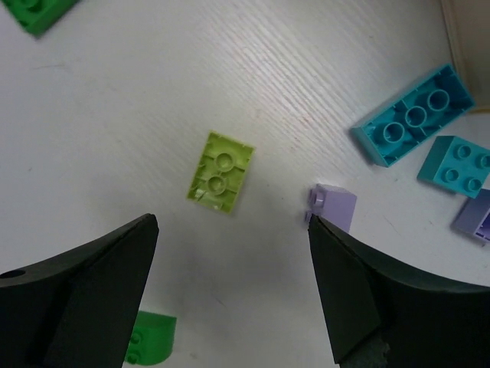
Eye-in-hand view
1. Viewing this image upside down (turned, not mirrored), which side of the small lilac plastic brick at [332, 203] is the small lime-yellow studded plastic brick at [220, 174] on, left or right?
Right.
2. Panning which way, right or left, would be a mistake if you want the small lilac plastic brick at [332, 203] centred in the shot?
Left.
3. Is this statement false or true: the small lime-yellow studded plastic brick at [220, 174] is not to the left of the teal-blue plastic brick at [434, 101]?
False.
